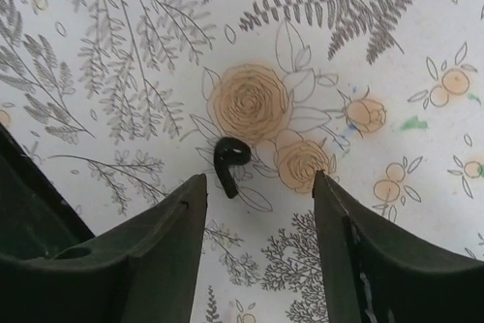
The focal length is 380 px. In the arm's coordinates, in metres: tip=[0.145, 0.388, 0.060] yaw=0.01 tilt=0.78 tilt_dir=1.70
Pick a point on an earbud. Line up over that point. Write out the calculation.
Earbud: at (231, 151)
Where the gripper would land: (272, 163)
Error right in the picture ≈ -0.020 m
Error up in the picture ≈ 0.006 m
Picture right, in the arm's axes = (cos(yaw), sin(yaw)) = (cos(0.01), sin(0.01)) = (1.000, 0.010)
Picture up, in the arm's axes = (-sin(yaw), cos(yaw)) = (-0.010, 1.000)
Move = error right * picture right + error up * picture up = -0.020 * (1.000, 0.010) + 0.006 * (-0.010, 1.000) = (-0.020, 0.006) m
New position = tip + move = (0.145, 0.388) + (-0.020, 0.006) = (0.125, 0.394) m
Length of the move = sqrt((-0.020)^2 + 0.006^2) = 0.021 m
Already lined up (within 0.02 m)? 0.021 >= 0.02, so no
